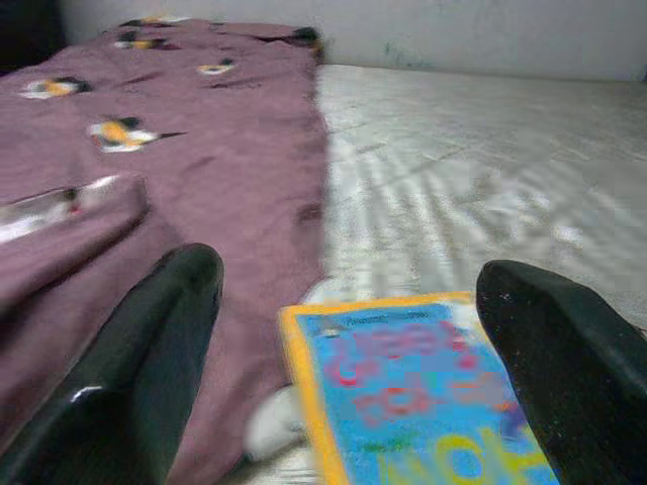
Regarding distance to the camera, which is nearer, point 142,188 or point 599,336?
point 599,336

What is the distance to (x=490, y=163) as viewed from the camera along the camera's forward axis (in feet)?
2.083

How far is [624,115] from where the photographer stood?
3.158ft

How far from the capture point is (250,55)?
41.20 inches

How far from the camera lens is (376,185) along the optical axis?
0.532 metres

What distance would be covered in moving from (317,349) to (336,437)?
6.3cm

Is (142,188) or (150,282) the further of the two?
(142,188)

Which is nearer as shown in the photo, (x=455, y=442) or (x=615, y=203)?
(x=455, y=442)

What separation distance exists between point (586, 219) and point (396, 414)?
39.8 centimetres

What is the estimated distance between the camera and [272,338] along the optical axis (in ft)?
0.899

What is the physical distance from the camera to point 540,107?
974 mm

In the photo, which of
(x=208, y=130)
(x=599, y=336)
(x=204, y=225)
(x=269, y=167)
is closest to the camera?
(x=599, y=336)

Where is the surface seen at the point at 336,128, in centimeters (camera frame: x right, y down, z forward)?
(1.7, -19.8, 72.0)

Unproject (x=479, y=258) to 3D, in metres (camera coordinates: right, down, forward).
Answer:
(0.152, 0.017, 0.404)

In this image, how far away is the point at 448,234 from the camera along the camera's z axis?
440 mm

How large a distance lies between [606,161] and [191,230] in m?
0.686

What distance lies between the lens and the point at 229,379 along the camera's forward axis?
233 millimetres

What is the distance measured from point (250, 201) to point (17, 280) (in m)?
0.251

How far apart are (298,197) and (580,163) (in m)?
0.516

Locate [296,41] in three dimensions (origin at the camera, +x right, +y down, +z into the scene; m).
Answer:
(-0.084, -0.560, 1.142)

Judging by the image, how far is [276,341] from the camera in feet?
0.898

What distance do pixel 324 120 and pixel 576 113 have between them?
0.639 metres

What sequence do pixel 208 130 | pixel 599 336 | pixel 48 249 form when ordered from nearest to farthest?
pixel 599 336, pixel 48 249, pixel 208 130
